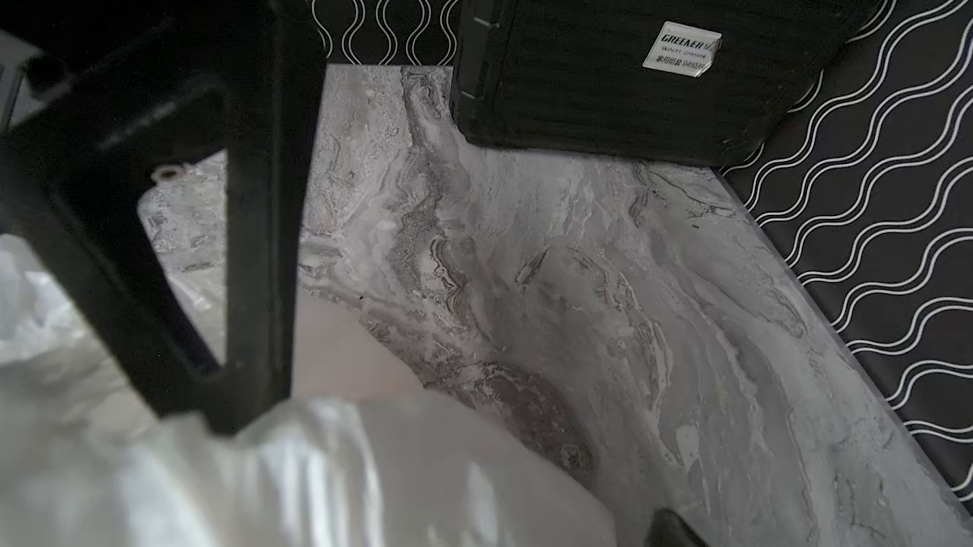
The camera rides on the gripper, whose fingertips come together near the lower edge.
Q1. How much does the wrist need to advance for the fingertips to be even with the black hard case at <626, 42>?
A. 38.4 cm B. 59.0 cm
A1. A

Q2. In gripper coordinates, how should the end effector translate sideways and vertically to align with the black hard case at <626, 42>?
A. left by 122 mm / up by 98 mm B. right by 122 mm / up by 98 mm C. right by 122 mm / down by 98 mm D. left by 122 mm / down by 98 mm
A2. B

